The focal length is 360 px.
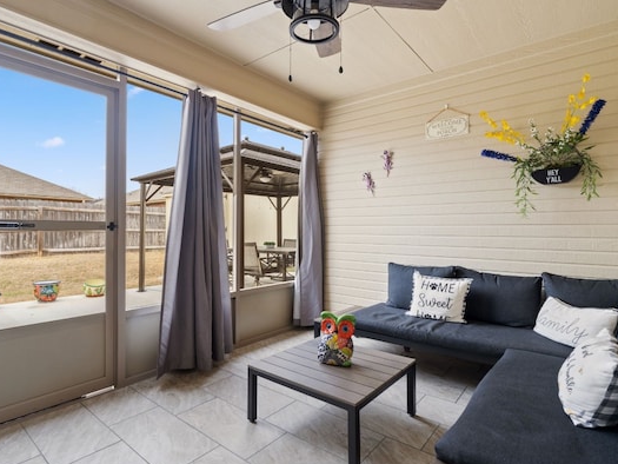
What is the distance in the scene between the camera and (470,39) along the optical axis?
3.08 meters

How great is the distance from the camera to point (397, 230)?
13.1ft

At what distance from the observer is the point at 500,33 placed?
3.01m

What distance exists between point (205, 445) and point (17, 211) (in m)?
1.95

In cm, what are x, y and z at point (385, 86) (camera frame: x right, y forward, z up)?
(84, 401, 162)

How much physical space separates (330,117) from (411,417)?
11.3ft

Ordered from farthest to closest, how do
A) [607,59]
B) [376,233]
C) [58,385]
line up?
[376,233] > [607,59] > [58,385]

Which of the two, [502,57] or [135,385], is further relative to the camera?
[502,57]

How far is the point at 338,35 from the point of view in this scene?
1945 millimetres

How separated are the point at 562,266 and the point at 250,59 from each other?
10.8ft

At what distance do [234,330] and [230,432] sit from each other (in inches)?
62.6

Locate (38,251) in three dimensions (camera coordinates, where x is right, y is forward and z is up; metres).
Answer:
(-1.88, 2.36, -0.13)

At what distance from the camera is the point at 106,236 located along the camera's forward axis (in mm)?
2690

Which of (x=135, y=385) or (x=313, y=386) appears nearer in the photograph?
(x=313, y=386)

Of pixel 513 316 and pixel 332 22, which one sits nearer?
pixel 332 22

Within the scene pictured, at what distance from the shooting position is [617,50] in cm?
292

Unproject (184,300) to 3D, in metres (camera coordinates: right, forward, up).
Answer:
(-1.08, 2.99, -0.59)

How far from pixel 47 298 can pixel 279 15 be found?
2654 millimetres

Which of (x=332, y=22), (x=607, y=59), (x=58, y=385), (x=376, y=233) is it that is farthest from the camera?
(x=376, y=233)

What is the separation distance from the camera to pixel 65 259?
2.48m

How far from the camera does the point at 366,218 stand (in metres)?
4.22

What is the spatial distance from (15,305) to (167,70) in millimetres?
2052

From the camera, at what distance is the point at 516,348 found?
8.43ft
